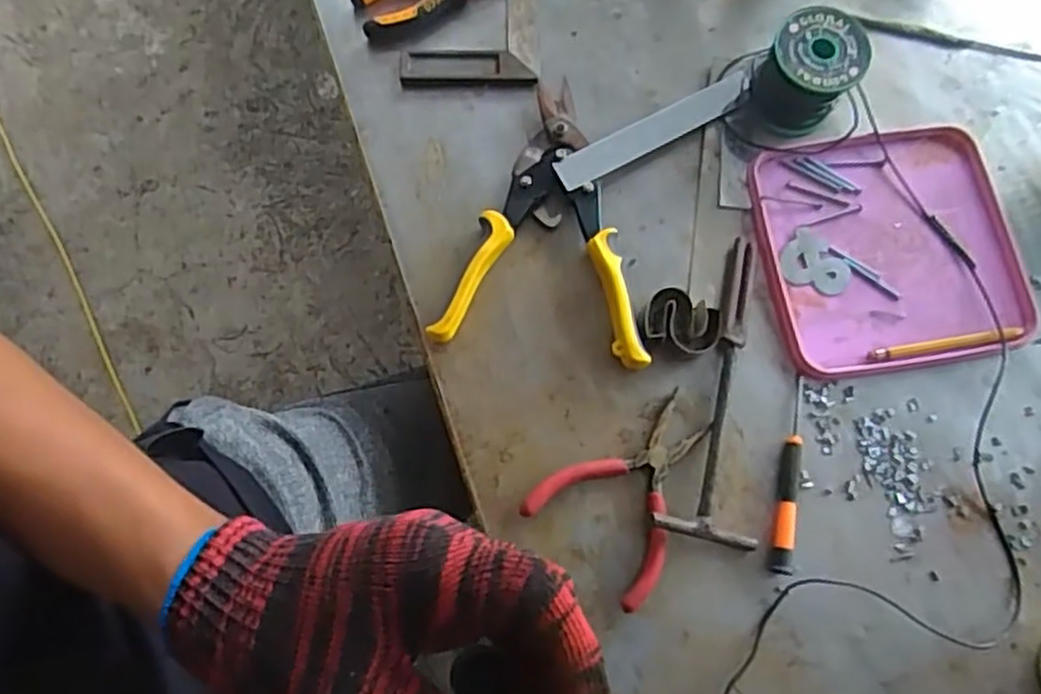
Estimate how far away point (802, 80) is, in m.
0.550
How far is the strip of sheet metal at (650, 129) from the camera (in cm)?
59.5
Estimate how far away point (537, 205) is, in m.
0.556
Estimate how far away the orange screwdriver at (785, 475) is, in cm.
53.2
